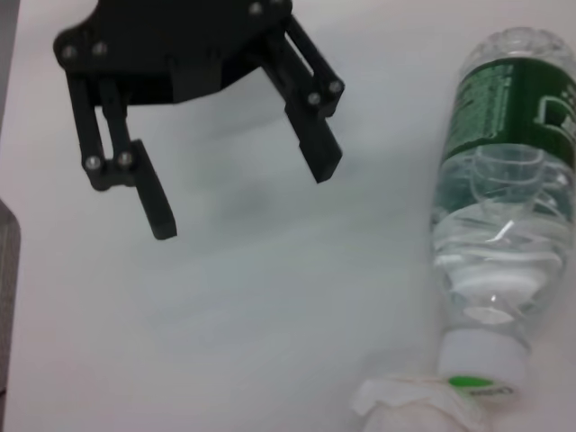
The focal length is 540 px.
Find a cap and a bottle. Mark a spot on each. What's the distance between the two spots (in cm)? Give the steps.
Cap: at (482, 362), depth ≈ 20.1 cm
Bottle: at (502, 213), depth ≈ 22.6 cm
Difference across the image ≈ 5.7 cm
Depth difference = 22.6 - 20.1 = 2.5 cm
Straight-line distance = √(difference across the image² + depth difference²) = √(5.7² + 2.5²) = 6.2 cm
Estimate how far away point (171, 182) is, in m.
0.35
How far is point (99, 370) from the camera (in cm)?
28.1
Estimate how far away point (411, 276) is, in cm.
27.7
